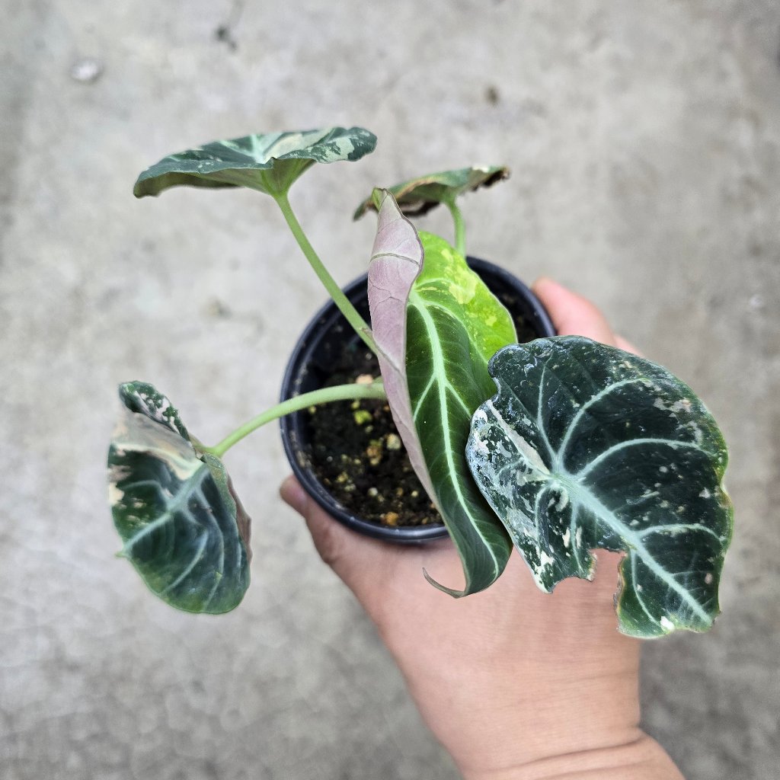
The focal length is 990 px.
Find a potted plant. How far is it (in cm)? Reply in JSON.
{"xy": [450, 418], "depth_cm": 26.4}
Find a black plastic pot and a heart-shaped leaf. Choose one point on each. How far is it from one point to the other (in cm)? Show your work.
Black plastic pot: at (320, 367), depth ≈ 36.5 cm
Heart-shaped leaf: at (453, 398), depth ≈ 26.5 cm
Offset in the image plane ≈ 4.4 cm
Depth offset = 36.5 - 26.5 = 10.0 cm
Distance = √(offset in the image plane² + depth offset²) = √(4.4² + 10.0²) = 10.9 cm
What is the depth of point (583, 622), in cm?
33.4
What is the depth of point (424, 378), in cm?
26.5
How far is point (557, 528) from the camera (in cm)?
25.6
